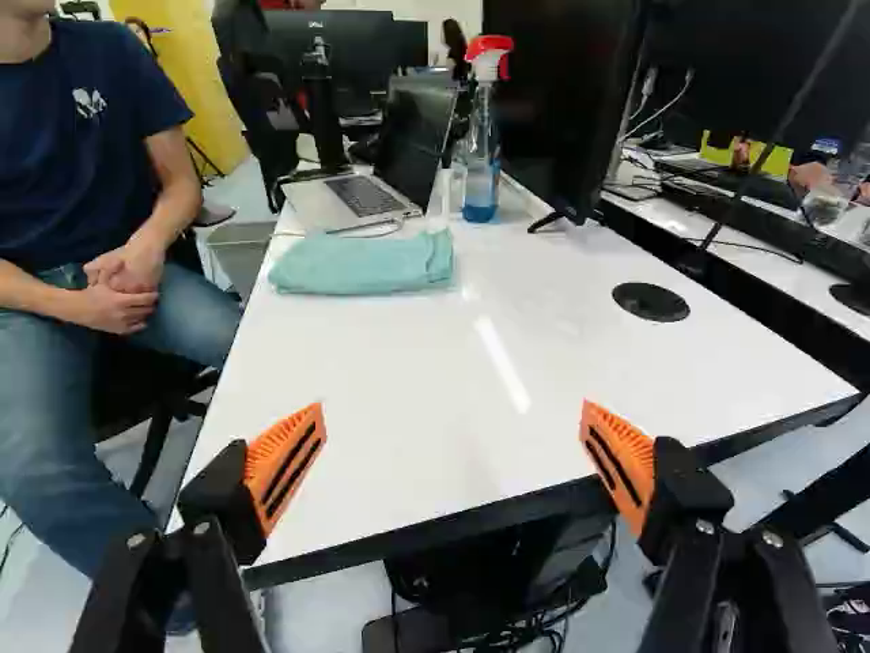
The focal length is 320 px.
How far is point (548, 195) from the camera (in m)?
0.57
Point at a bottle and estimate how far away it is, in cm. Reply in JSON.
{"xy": [487, 51], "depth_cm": 47.1}
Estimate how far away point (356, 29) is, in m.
1.62
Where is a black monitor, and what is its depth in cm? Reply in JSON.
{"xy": [572, 64], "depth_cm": 45.1}
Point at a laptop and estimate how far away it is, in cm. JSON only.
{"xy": [394, 193], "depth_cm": 70.0}
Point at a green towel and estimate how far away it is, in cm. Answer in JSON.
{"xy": [328, 264], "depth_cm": 44.2}
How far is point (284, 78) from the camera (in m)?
1.22
